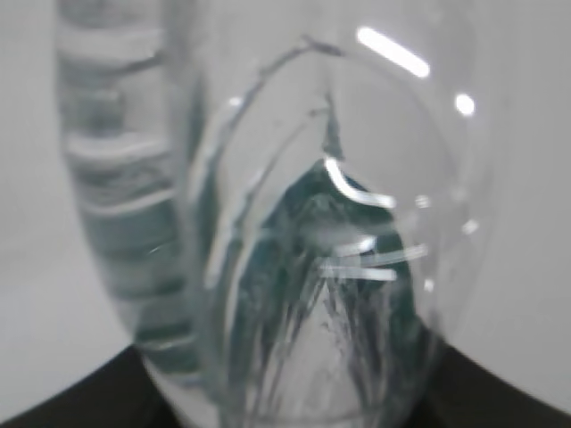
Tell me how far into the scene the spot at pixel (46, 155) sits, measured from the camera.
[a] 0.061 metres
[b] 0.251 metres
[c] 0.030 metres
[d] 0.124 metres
b

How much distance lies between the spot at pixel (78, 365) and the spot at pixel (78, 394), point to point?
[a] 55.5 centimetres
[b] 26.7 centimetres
b

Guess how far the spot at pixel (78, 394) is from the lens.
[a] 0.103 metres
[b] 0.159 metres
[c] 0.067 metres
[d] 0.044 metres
c

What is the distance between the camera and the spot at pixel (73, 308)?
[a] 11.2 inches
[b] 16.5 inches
a

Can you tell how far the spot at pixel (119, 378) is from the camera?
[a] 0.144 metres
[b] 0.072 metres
b

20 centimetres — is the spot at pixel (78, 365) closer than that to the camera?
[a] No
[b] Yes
a

